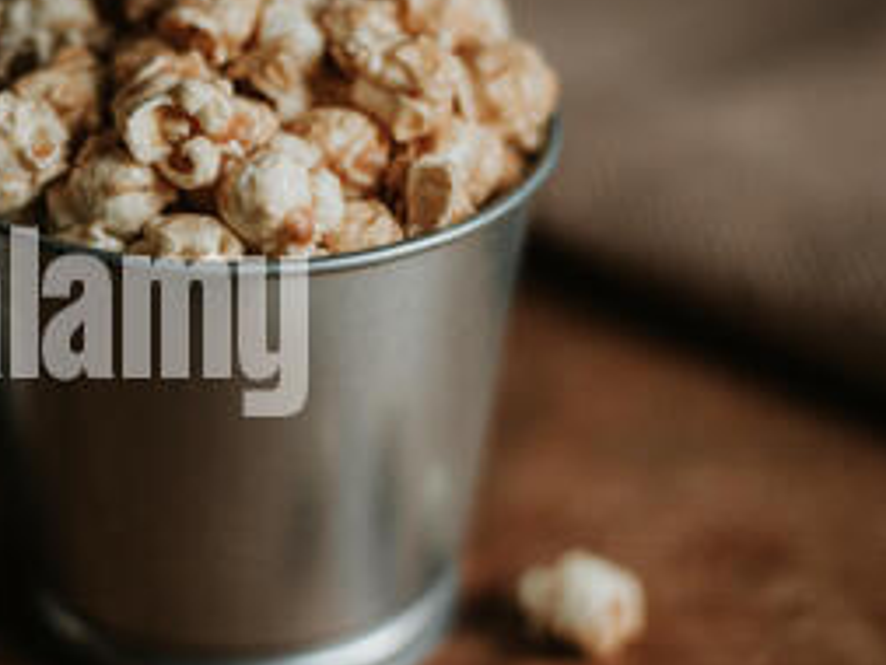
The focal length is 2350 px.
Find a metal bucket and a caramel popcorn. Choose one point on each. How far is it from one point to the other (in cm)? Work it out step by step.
Metal bucket: at (274, 495), depth ≈ 42.4 cm
Caramel popcorn: at (239, 99), depth ≈ 40.5 cm
Gap across the image ≈ 7.0 cm
Depth gap = 42.4 - 40.5 = 1.9 cm
Total distance = sqrt(gap across the image^2 + depth gap^2) = sqrt(7.0^2 + 1.9^2) = 7.3 cm
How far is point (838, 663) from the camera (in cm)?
45.7
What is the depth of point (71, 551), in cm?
44.7
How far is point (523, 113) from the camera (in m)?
0.42
